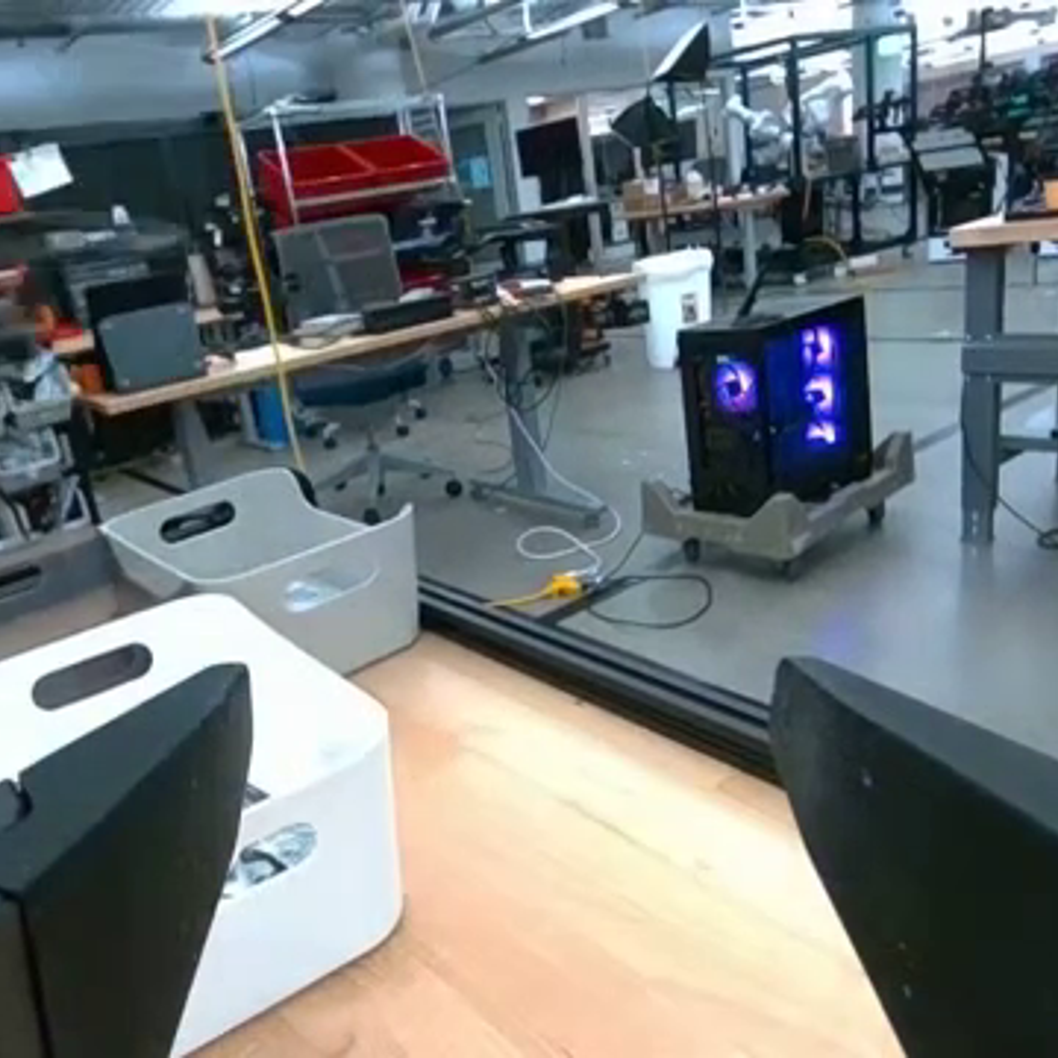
Prompt: will need to grip the computer tower near [774, 368], how wide is it
[A] 0.31 metres [B] 0.18 metres [C] 0.53 metres [D] 0.10 metres
Response: C

Prompt: What is the depth value of the computer tower near [774, 368]?
[A] 1.13 metres [B] 2.46 metres
Response: B

Prompt: Distance, the computer tower near [774, 368] to the white bin near [239, 539]?
[A] 0.76 metres [B] 1.27 metres [C] 0.45 metres [D] 2.11 metres
Response: D

Prompt: Camera distance of the white bin near [239, 539]?
[A] 1.35 metres [B] 0.69 metres
Response: B

